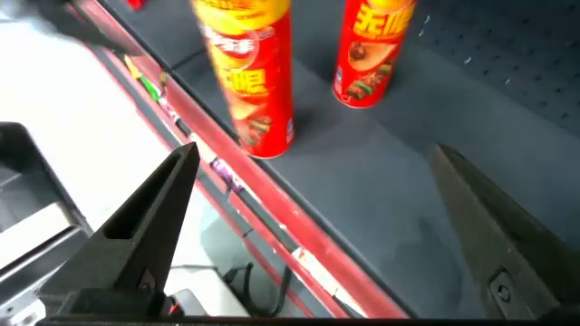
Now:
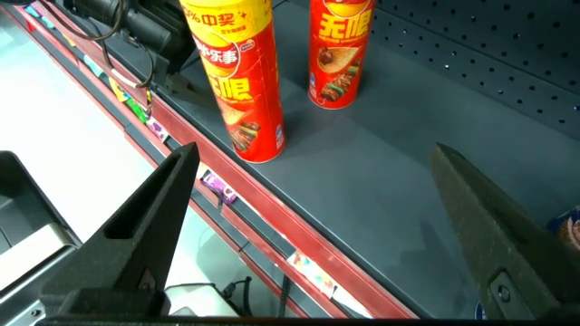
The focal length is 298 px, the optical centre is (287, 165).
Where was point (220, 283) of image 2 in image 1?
[222, 266]
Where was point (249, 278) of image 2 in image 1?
[251, 265]
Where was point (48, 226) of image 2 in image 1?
[54, 205]
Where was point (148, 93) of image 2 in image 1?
[162, 75]
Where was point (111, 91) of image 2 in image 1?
[125, 66]
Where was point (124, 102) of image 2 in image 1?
[138, 79]
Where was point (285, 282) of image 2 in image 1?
[287, 273]
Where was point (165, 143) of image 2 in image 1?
[176, 124]
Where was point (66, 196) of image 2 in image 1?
[76, 166]
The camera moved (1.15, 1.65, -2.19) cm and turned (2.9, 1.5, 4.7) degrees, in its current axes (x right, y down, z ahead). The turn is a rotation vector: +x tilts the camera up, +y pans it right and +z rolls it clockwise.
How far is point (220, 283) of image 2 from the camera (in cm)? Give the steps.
Same point in image 1: (222, 266)
Lens distortion: small
With the camera's turn undone = (222, 266) rotated by (-2.9, -1.5, -4.7) degrees = (222, 289)
Parallax in y = 289 - 283 = 6 px, too small to triangulate
Estimated depth ≈ 115.2 cm
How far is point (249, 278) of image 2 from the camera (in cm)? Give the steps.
Same point in image 1: (251, 265)
Lens distortion: small
With the camera's turn undone = (251, 265) rotated by (-2.9, -1.5, -4.7) degrees = (251, 285)
Parallax in y = 285 - 278 = 7 px, too small to triangulate
Estimated depth ≈ 112.4 cm
